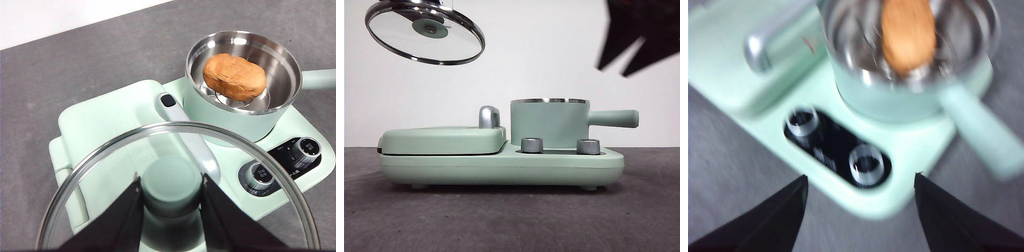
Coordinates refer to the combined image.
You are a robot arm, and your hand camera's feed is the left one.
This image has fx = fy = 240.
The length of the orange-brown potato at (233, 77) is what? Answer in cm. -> Looks like 9.1 cm.
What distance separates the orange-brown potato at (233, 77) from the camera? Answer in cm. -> The depth is 33.0 cm.
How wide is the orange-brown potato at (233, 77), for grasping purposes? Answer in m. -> I'd put it at 0.059 m.
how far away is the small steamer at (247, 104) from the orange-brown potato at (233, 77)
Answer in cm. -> About 5.8 cm, straight-line.
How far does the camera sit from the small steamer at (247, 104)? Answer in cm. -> 36.6 cm from the camera.
